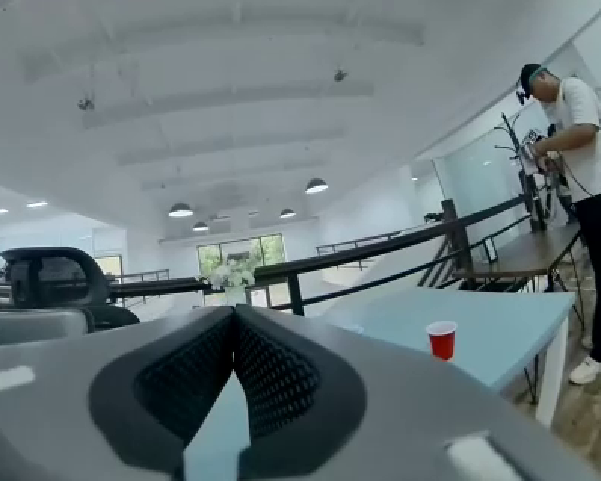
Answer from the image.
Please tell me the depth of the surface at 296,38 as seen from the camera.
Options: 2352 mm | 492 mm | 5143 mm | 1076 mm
2352 mm
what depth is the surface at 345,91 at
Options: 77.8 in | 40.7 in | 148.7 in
148.7 in
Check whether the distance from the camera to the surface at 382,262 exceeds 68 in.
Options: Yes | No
Yes
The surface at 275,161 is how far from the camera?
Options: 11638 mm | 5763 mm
5763 mm
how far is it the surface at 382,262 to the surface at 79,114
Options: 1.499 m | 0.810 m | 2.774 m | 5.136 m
5.136 m
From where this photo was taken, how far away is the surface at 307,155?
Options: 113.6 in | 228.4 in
228.4 in
